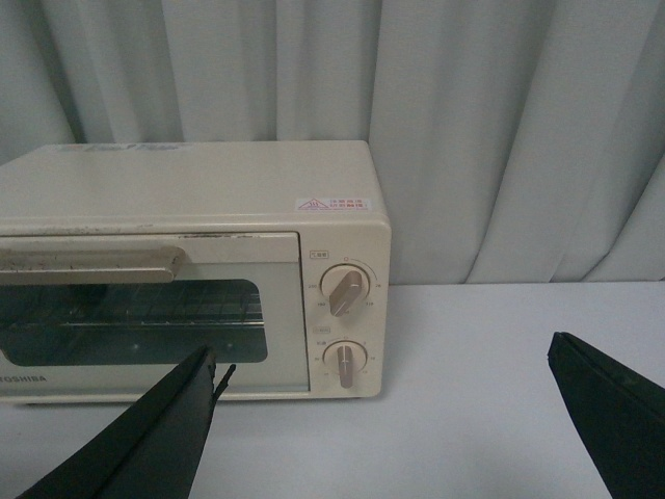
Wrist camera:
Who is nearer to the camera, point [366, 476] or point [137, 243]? point [137, 243]
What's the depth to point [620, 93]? 39.4 cm
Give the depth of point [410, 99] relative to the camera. 41.3 cm
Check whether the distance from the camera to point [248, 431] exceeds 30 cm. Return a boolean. true
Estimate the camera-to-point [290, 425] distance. 38.0 cm
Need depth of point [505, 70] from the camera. 41.1 cm
